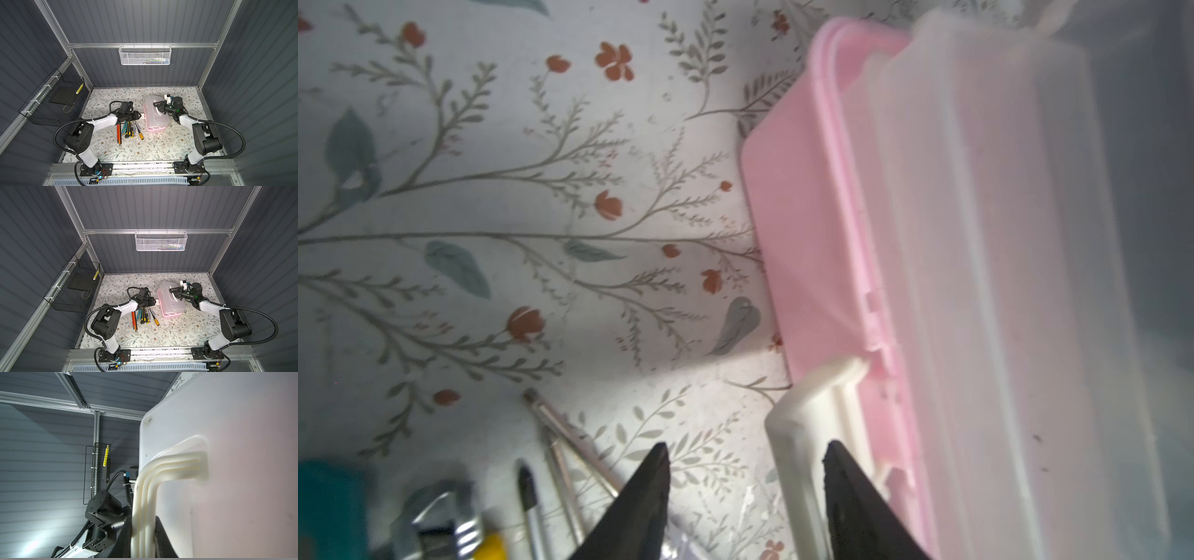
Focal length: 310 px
> Find the distance between the surface at column 383, row 466 and the camera. A rough figure will do. Don't use digits.
Ten centimetres.
> For this image, determine the depth of the surface at column 694, row 370. A rough figure will do. Don't use digits.
Fifteen centimetres.
> Calculate the distance from the surface at column 597, row 32 to the surface at column 694, row 370. A rough figure will do. Don't use digits.
Fifteen centimetres.
